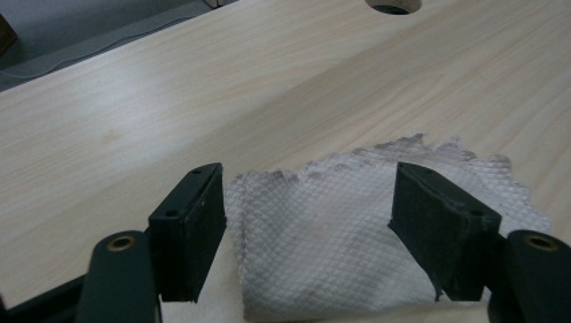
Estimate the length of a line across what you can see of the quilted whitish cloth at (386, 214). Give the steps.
Physical size: about 7.9 cm
Endpoints: (374, 146), (403, 304)
Size in pixels = sqrt((403 - 374)^2 + (304 - 146)^2) = 161 px
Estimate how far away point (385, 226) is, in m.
0.106
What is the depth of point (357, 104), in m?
0.187
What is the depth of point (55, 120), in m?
0.181
